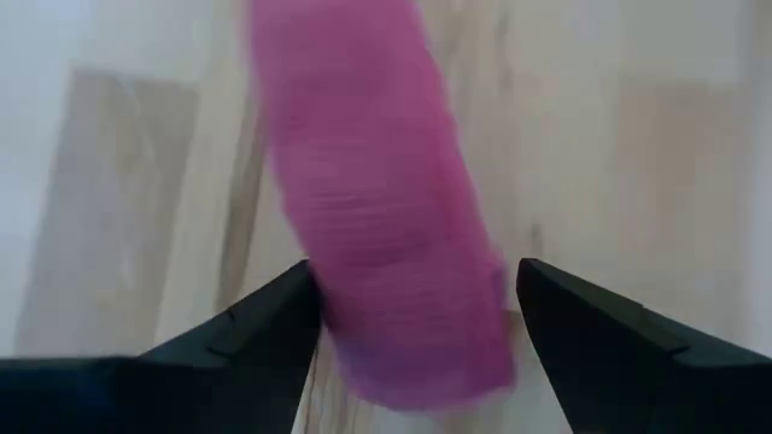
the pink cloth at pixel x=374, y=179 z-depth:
99 millimetres
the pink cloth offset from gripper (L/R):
left by 13 millimetres
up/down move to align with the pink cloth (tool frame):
up by 29 millimetres
